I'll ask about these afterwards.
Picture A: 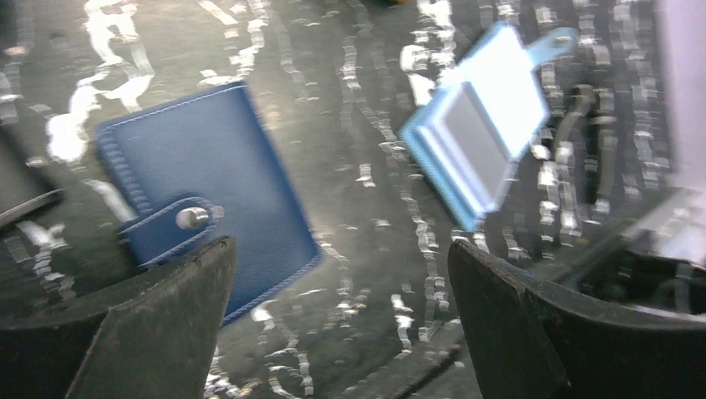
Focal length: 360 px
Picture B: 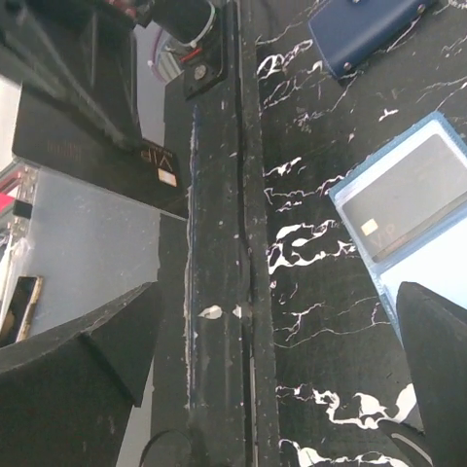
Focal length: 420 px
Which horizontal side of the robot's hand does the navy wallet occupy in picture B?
right

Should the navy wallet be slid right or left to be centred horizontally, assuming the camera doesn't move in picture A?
right

